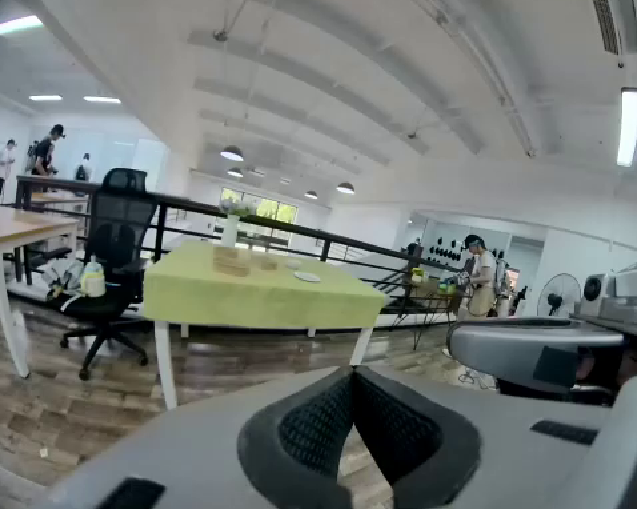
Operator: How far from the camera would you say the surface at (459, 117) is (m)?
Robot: Approximately 2.718m.
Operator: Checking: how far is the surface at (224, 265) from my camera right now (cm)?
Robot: Approximately 87.0cm.
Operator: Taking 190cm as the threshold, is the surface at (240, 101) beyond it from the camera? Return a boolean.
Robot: True
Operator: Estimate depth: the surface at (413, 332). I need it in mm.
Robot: Approximately 2640mm.
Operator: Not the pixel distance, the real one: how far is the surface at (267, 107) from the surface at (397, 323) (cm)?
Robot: Approximately 541.8cm.
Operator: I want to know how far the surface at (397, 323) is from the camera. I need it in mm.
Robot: Approximately 2680mm.
